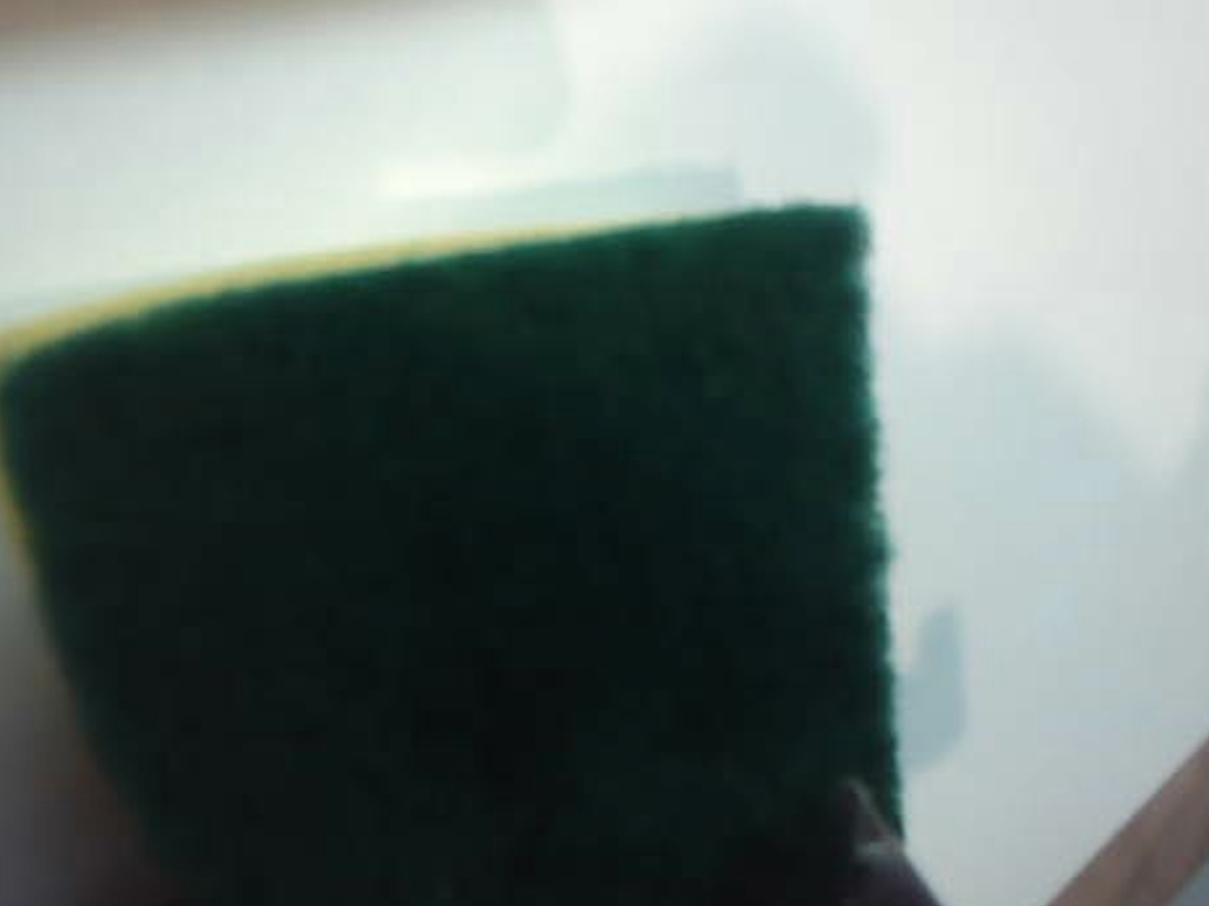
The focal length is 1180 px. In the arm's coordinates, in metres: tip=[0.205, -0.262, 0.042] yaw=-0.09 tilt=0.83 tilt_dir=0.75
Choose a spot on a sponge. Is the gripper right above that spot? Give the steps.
Sponge: pixel (460, 570)
Where the gripper would land: (452, 772)
Gap right in the image ≈ -0.001 m
Gap up in the image ≈ 0.019 m
Image right, in the arm's axes = (cos(yaw), sin(yaw)) = (cos(-0.09), sin(-0.09)) = (0.996, -0.090)
Image up, in the arm's axes = (-sin(yaw), cos(yaw)) = (0.090, 0.996)
Move = gap right × image right + gap up × image up = -0.001 × (0.996, -0.090) + 0.019 × (0.090, 0.996) = (0.001, 0.019) m
New position = tip + move = (0.205, -0.262) + (0.001, 0.019) = (0.206, -0.243) m
Distance to move = √(0.001² + 0.019²) = 0.019 m
Lined up (within 0.02 m)? 0.019 < 0.02, so yes
